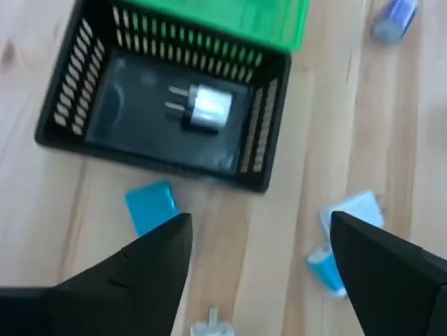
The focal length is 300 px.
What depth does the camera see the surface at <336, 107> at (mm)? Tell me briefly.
The estimated depth of the surface at <336, 107> from the camera is 292 mm.
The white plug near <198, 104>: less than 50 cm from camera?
Yes
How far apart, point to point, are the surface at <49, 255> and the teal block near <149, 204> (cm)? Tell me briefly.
The distance separating the surface at <49, 255> and the teal block near <149, 204> is roughly 8.4 cm.
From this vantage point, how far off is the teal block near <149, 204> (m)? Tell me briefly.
The estimated depth of the teal block near <149, 204> from the camera is 0.233 m.
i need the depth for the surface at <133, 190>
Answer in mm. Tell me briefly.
The distance from the camera to the surface at <133, 190> is 248 mm.
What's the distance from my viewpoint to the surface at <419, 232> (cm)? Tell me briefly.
Relative to the camera, the surface at <419, 232> sits at a depth of 29.6 cm.
